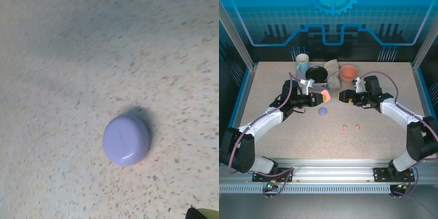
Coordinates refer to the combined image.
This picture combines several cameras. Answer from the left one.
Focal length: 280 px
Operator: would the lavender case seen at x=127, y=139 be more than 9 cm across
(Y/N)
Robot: N.
